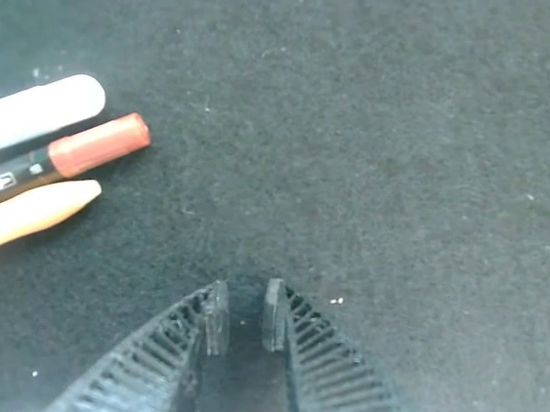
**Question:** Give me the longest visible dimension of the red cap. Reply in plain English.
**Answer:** My estimate is 3.0 centimetres.

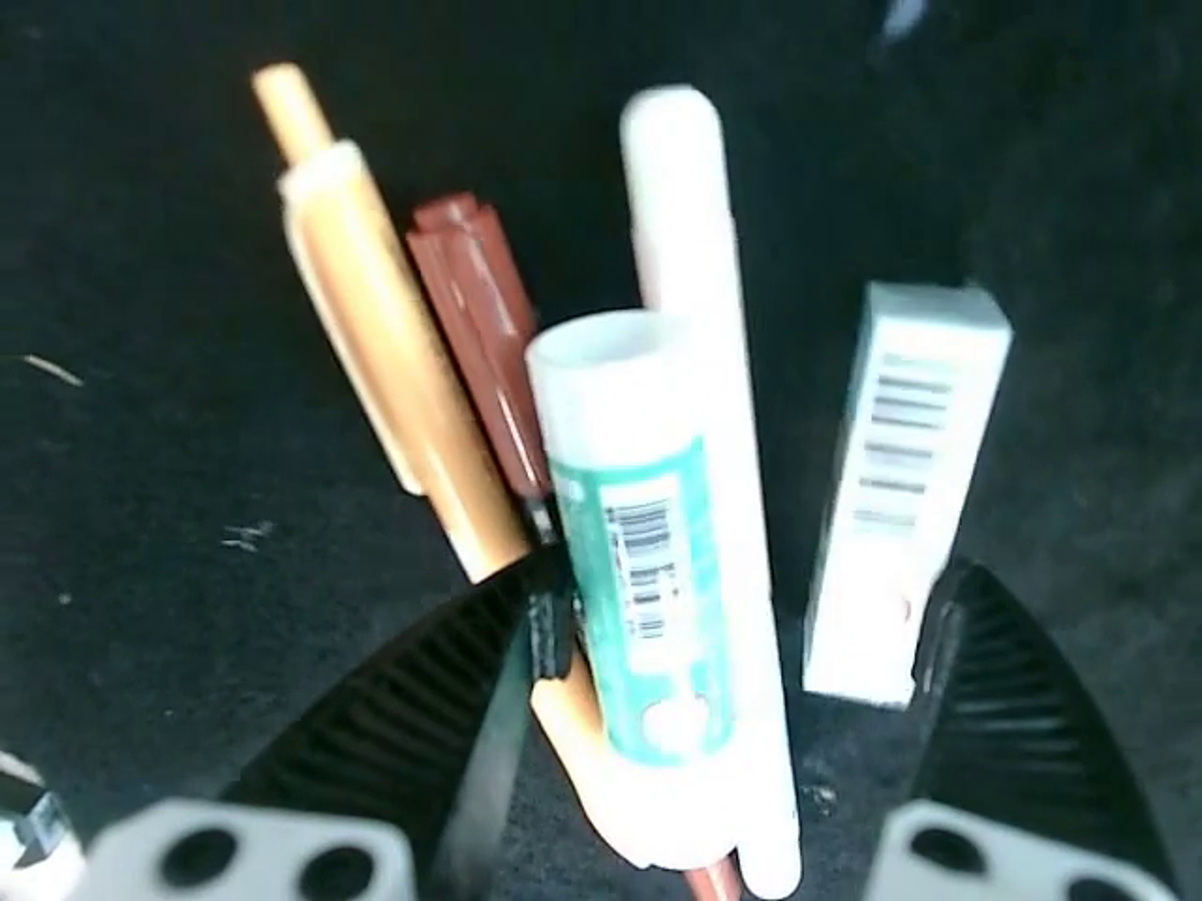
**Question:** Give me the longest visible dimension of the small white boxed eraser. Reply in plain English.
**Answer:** My estimate is 6.6 centimetres.

